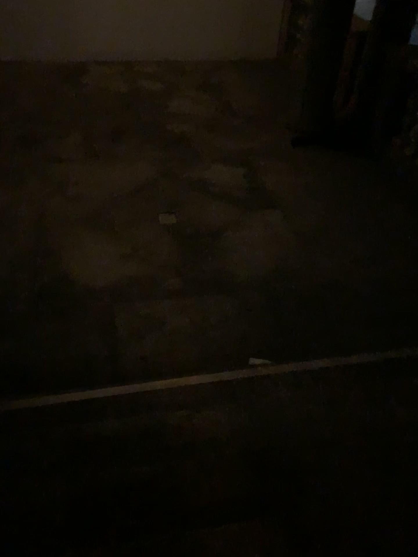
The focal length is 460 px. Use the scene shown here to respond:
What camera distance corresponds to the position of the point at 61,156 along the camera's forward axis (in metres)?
4.55

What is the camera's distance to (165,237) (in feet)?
11.9

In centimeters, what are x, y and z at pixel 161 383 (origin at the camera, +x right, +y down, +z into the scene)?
(-25, 59, 244)

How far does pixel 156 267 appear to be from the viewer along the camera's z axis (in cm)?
333

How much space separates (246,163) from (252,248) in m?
1.43

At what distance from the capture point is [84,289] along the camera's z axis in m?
3.11

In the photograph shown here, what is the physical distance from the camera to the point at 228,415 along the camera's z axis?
2098 mm

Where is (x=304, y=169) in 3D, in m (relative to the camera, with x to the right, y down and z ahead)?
(0.97, -1.04, 4.63)

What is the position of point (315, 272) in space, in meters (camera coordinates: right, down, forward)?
(0.80, 0.00, 3.40)

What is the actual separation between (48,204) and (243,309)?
197cm

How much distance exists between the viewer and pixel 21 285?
123 inches

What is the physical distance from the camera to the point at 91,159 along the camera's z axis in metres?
4.56

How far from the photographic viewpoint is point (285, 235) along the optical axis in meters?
3.74

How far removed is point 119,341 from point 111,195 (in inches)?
67.4

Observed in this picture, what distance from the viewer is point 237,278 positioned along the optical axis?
10.8 ft
